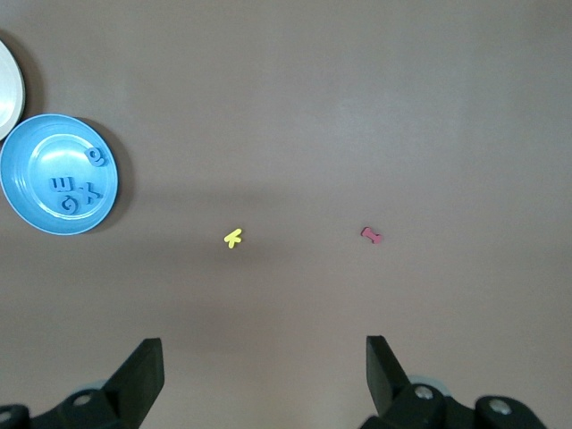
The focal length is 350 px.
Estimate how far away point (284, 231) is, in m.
0.587
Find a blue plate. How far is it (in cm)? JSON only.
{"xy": [58, 170], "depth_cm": 58.0}
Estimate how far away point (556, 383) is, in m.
0.615
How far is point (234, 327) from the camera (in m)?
0.621
